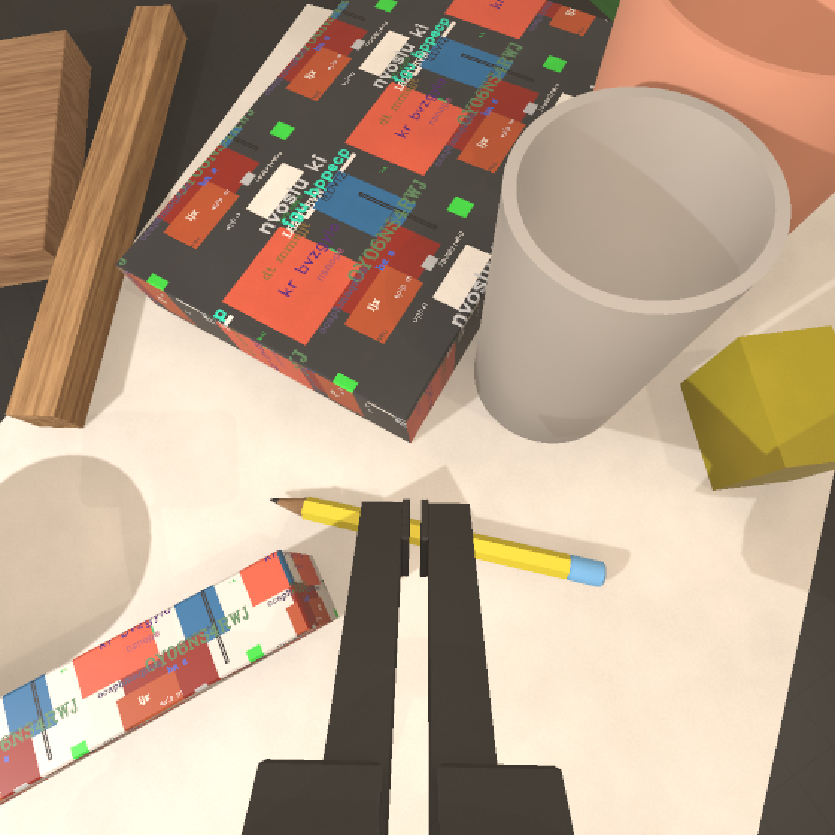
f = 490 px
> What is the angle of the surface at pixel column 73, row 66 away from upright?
about 0°
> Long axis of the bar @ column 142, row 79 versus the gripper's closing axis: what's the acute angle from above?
about 89°
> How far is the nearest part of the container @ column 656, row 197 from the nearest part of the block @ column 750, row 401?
about 0.03 m
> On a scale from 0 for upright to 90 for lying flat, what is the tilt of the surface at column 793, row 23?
about 1°
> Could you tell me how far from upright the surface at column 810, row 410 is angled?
about 90°
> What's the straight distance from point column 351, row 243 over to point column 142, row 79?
about 0.19 m
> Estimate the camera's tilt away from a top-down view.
about 18°
